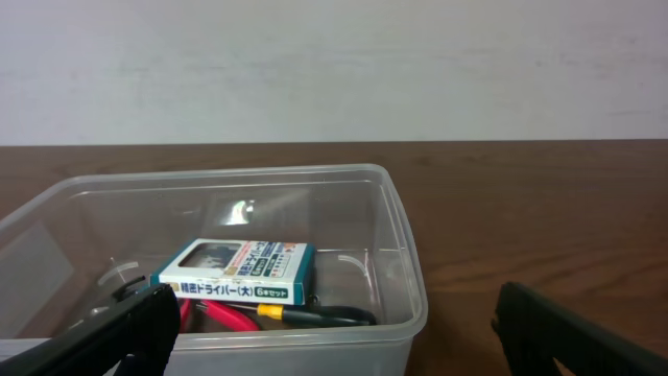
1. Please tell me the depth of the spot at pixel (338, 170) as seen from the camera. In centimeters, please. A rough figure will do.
32 cm
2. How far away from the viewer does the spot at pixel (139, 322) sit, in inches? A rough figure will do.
3 in
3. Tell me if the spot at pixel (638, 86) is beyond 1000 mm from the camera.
No
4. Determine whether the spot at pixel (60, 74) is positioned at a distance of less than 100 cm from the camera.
Yes
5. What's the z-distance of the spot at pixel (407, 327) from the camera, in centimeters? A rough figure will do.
17 cm
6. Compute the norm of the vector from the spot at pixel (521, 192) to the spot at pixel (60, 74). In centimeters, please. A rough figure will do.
77 cm
